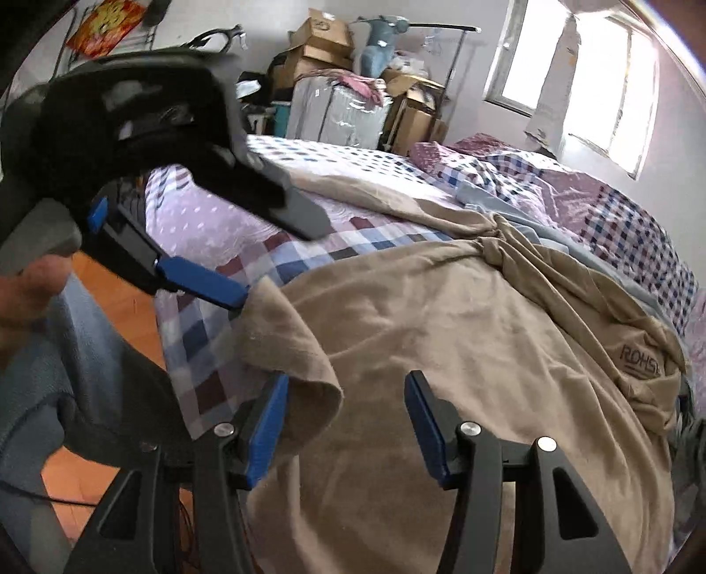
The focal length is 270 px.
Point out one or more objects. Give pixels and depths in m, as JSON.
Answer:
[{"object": "tan cotton garment", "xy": [463, 345], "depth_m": 0.176}]

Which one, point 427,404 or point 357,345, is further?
point 357,345

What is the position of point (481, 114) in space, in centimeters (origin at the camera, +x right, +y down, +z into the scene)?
(76.0, -109.8, 111.9)

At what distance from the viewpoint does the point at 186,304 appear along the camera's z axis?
205 mm

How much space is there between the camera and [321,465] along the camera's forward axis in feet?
0.42

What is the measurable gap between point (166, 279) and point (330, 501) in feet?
0.49

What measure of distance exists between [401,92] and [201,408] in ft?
5.04

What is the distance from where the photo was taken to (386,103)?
1065mm

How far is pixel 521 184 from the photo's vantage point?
0.68m

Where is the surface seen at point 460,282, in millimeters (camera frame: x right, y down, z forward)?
(99, -21, 225)

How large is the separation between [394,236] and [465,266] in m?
0.08

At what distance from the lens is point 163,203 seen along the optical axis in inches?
12.95

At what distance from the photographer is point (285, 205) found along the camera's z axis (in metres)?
0.09

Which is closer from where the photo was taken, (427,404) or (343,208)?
(427,404)

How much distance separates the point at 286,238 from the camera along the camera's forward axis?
236 millimetres

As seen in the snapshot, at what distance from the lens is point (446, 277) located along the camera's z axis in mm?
221

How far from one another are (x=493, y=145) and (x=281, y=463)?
1.27m
